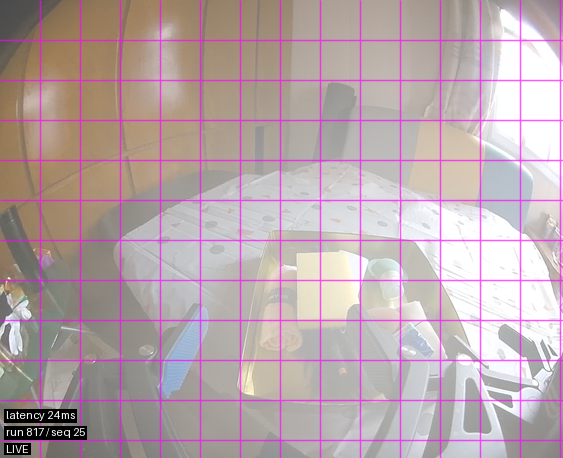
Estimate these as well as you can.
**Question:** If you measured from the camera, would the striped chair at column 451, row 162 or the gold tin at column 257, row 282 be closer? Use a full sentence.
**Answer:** Looking at the striped chair at column 451, row 162 and the gold tin at column 257, row 282, the camera sits closer to the gold tin.

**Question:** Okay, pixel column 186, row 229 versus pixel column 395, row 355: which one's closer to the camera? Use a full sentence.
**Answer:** Measured from the camera, the closer of pixel column 186, row 229 and pixel column 395, row 355 is pixel column 395, row 355.

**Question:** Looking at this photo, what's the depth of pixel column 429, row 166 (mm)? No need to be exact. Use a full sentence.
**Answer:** Along the camera's viewing axis, pixel column 429, row 166 is 793mm out.

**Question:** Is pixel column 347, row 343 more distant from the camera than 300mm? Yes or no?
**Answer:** No

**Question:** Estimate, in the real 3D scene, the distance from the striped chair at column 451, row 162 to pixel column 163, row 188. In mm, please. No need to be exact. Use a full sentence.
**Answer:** The distance separating the striped chair at column 451, row 162 and pixel column 163, row 188 is roughly 1261mm.

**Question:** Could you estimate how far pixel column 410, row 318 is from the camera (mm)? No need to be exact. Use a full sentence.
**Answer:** The estimated depth of pixel column 410, row 318 from the camera is 232mm.

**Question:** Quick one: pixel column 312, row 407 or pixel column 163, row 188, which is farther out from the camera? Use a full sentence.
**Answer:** Out of pixel column 163, row 188 and pixel column 312, row 407, the one further from the camera is pixel column 163, row 188.

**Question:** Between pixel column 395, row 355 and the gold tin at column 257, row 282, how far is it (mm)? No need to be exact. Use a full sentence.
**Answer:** The 3D distance between the gold tin at column 257, row 282 and pixel column 395, row 355 comes to 215mm.

